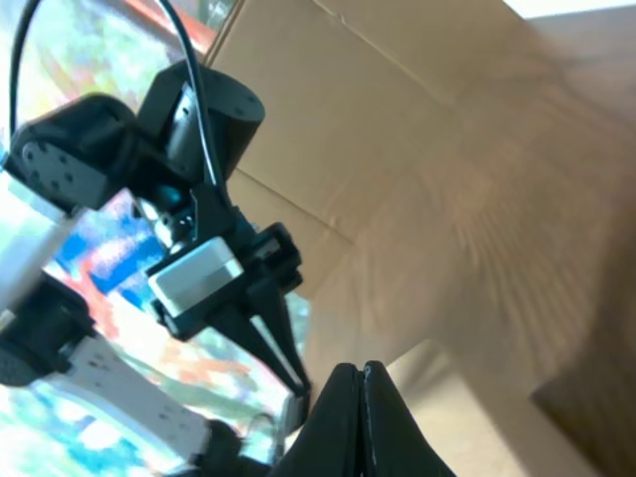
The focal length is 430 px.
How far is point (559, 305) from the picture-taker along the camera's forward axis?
347mm

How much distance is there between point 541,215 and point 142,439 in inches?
19.77

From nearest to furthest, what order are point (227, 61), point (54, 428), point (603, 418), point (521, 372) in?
1. point (603, 418)
2. point (521, 372)
3. point (227, 61)
4. point (54, 428)

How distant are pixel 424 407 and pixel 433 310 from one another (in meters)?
0.276

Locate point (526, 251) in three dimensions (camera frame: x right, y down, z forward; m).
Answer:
(0.215, 0.013, 0.425)

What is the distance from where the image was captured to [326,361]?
782 millimetres

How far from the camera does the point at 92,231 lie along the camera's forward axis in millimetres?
1087

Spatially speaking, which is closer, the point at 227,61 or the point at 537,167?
the point at 537,167

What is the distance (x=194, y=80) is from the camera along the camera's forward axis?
272mm

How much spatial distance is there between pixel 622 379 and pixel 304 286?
864 millimetres

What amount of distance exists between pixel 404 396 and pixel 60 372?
354 mm

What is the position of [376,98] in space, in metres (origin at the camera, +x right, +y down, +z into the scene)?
(0.124, -0.292, 0.888)

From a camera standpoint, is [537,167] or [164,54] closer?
[537,167]

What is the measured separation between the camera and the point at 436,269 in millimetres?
585

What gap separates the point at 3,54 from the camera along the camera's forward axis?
96.3cm

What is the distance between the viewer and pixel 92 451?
140.5cm

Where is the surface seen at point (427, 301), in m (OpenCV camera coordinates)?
(0.145, 0.083, 0.560)

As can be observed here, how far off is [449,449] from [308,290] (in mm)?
873

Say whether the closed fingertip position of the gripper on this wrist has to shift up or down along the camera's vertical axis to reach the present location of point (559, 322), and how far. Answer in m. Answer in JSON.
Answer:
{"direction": "down", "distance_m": 0.035}

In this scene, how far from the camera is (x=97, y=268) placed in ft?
3.716

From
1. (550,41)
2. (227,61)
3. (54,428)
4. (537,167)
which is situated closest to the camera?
(537,167)

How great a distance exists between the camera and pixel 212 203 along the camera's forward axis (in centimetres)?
27.9

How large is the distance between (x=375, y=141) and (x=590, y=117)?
51.5cm

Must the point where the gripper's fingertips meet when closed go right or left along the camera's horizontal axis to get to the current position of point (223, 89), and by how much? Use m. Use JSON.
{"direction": "left", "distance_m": 0.070}

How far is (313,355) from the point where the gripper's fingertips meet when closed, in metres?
0.799

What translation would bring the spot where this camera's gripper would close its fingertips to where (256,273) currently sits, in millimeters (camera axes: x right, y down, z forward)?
(-47, -12, 186)

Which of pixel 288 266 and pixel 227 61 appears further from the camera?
pixel 227 61
